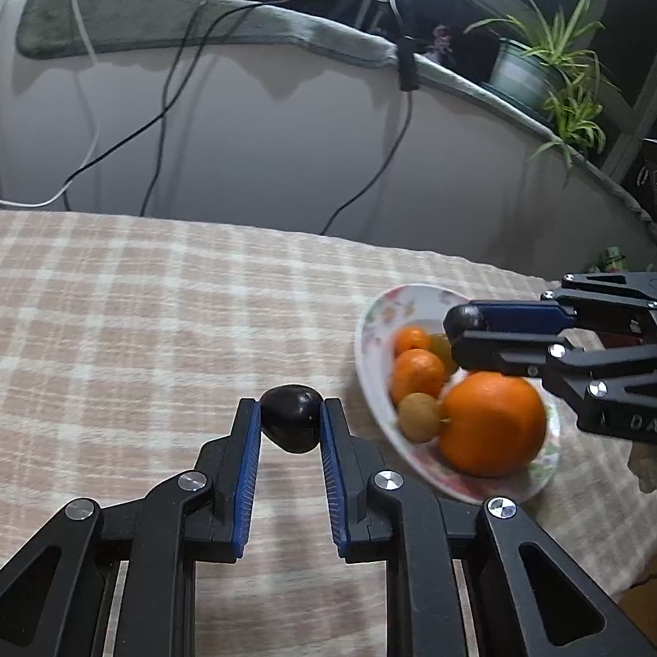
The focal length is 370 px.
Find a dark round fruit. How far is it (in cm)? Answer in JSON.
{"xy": [292, 418], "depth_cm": 11.7}
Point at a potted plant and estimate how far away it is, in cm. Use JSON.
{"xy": [540, 75], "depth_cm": 40.7}
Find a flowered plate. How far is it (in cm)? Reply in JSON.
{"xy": [373, 324], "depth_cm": 24.1}
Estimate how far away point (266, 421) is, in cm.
12.1
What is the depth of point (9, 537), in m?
0.111
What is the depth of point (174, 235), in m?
0.287
